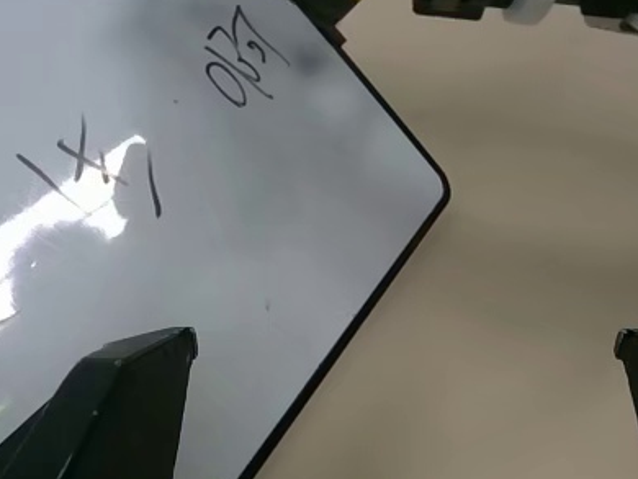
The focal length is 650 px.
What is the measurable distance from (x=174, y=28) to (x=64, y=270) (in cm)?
12.4

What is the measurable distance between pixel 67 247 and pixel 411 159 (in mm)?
193

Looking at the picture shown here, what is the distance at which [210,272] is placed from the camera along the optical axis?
25.0 cm

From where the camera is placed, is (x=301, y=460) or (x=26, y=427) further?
(x=301, y=460)

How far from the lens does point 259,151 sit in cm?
29.0

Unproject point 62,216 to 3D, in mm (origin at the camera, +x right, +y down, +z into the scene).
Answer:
(-87, -7, 226)

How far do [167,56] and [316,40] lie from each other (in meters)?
0.092

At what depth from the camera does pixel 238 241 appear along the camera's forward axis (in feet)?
0.864

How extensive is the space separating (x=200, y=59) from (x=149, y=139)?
5.2 cm

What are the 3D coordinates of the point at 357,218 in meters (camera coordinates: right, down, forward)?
(0.019, -0.010, 0.309)

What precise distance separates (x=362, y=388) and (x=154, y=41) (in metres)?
0.167

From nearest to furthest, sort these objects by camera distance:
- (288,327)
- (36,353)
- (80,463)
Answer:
(80,463) → (36,353) → (288,327)

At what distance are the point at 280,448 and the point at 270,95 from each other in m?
0.162

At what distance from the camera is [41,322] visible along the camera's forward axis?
207mm

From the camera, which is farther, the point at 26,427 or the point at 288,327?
the point at 288,327

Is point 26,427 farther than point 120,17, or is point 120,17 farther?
point 120,17

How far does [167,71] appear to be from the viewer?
10.90 inches

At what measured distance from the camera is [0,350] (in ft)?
0.647

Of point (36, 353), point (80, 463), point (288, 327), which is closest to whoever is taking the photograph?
point (80, 463)

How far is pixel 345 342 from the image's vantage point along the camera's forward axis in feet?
0.897

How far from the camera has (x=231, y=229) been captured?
264 millimetres

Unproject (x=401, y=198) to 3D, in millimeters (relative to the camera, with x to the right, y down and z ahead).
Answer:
(43, -21, 334)

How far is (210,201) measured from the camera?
0.263 metres
